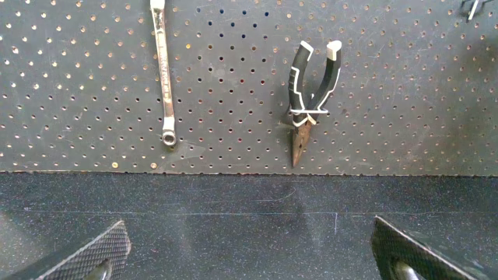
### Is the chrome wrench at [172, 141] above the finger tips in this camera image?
Yes.

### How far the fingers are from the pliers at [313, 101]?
Roughly 23.5 cm.

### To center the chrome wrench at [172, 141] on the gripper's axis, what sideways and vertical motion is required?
Left by 11.0 cm, down by 7.6 cm.

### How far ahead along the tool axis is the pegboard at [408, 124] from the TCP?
Roughly 26.4 cm.

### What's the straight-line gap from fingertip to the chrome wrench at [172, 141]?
Roughly 25.8 cm.

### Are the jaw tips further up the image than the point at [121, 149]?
No.

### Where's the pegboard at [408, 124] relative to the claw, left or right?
Right.

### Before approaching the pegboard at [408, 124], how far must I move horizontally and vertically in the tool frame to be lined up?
Right by 21.1 cm, down by 6.0 cm.

